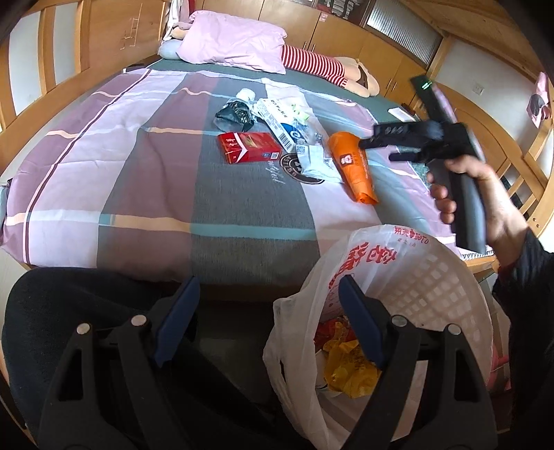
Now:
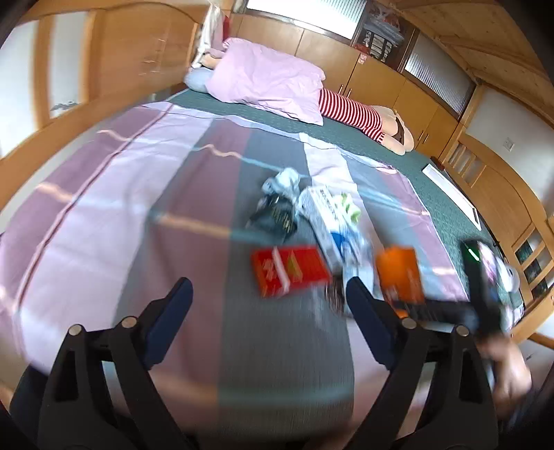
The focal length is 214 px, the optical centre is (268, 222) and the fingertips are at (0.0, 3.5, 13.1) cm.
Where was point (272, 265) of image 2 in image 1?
[233, 140]
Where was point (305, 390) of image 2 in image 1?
[268, 225]
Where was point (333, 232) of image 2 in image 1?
[283, 124]
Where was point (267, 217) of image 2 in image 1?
[228, 113]
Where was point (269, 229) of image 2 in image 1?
[230, 121]
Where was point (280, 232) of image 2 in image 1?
[239, 122]
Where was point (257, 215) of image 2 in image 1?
[220, 112]
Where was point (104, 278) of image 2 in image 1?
[109, 166]
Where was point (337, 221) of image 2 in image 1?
[287, 117]
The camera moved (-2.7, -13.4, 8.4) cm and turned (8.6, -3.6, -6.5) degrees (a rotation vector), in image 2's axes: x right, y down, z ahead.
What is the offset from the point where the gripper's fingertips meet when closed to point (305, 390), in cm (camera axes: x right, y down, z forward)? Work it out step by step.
Match in image 1: (268, 225)
Lens distortion: too large to triangulate
Depth: about 17.0 cm
Right of the camera: about 3.9 cm
Down from the camera: about 17.7 cm
From the fingertips = (right, down, depth) - fingertips = (3.9, 17.7, 17.0) - (0.0, 3.5, 13.1) = (3.9, 14.2, 3.9) cm
Between the fingers? no
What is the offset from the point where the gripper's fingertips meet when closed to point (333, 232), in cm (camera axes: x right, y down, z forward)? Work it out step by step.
Match in image 1: (283, 124)
Lens distortion: too large to triangulate
Depth: about 30.0 cm
Right of the camera: about 9.4 cm
Down from the camera: about 1.4 cm
From the fingertips = (right, down, depth) - fingertips = (9.4, 1.4, 30.0) - (0.0, 3.5, 13.1) = (9.4, -2.1, 16.9) cm
Between the fingers? no
